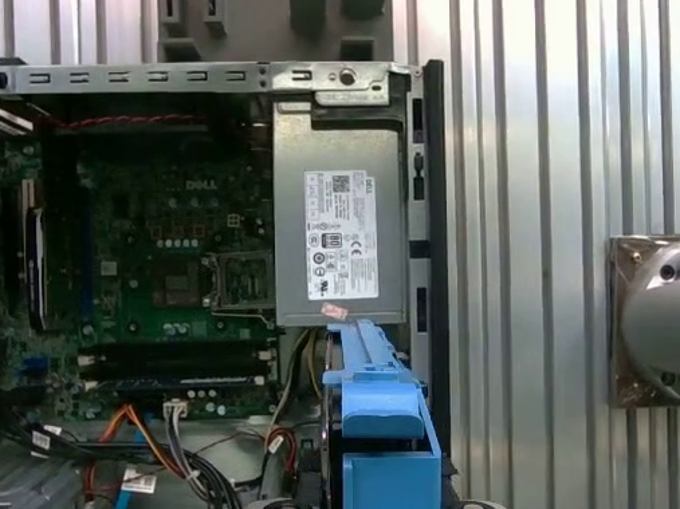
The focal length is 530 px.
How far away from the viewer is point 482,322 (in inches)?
19.39

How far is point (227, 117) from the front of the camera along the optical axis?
357 mm

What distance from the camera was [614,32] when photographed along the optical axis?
1.653 ft

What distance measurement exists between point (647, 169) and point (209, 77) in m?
0.414

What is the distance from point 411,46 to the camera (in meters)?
0.493

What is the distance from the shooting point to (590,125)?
501 millimetres

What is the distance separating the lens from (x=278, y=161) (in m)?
0.324

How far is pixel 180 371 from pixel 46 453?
0.114 m

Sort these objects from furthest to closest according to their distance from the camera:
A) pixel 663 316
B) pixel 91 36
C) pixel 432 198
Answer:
pixel 91 36 > pixel 663 316 > pixel 432 198

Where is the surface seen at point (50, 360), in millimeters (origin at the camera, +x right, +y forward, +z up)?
(-250, 452, -92)

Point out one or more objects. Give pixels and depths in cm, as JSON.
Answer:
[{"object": "blue rail", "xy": [378, 453], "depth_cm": 11.3}]

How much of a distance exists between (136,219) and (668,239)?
0.482 meters

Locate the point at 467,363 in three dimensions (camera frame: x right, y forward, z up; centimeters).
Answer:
(11.8, 49.2, -10.2)

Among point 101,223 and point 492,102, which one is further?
point 492,102

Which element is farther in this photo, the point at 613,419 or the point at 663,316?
the point at 613,419

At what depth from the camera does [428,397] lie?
0.315m

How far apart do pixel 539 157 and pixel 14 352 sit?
0.501 meters

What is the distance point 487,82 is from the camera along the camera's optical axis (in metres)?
0.496
